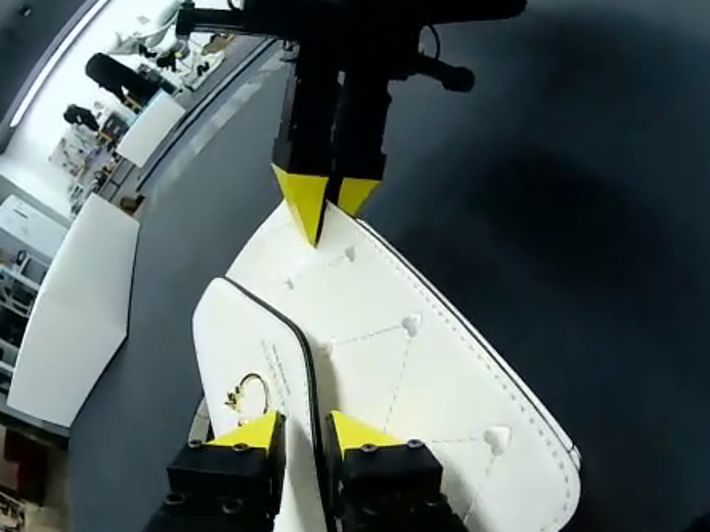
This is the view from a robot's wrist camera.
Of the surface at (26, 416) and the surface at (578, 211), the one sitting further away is the surface at (26, 416).
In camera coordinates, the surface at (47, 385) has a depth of 14.2 in.
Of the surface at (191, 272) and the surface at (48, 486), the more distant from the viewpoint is the surface at (48, 486).
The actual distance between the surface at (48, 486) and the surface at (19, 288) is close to 93.8 in.
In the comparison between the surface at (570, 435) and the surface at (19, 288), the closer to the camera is the surface at (570, 435).
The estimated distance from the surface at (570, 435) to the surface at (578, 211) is 4.5 in.
